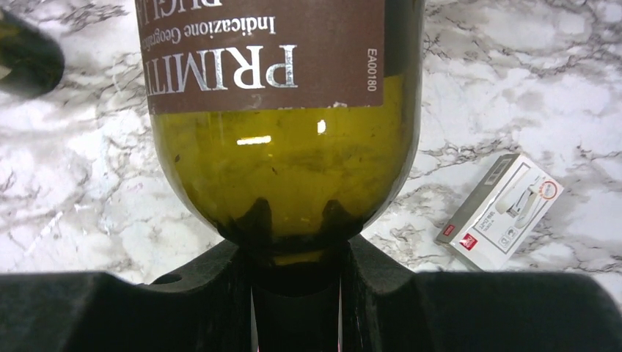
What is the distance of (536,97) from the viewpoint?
1.083 feet

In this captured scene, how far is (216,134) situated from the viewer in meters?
0.072

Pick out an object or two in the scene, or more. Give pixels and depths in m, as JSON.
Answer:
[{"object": "small white box", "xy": [502, 213], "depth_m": 0.296}]

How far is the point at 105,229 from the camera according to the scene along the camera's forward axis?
0.331 metres

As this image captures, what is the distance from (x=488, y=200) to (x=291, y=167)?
284 mm

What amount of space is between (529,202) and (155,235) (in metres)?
0.372

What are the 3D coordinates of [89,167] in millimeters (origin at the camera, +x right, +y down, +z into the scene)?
(-235, -11, 331)

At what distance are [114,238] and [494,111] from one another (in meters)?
0.421

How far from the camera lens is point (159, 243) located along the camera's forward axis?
331 millimetres

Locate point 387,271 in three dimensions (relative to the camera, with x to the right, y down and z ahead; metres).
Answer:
(0.018, 0.023, 0.078)

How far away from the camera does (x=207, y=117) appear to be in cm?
7.1

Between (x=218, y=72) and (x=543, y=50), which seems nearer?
(x=218, y=72)

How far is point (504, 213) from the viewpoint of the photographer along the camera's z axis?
0.296 meters

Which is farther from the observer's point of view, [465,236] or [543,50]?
[543,50]

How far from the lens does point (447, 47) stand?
331 mm

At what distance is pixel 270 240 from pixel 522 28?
1.248 ft

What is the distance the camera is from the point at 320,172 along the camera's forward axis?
73mm
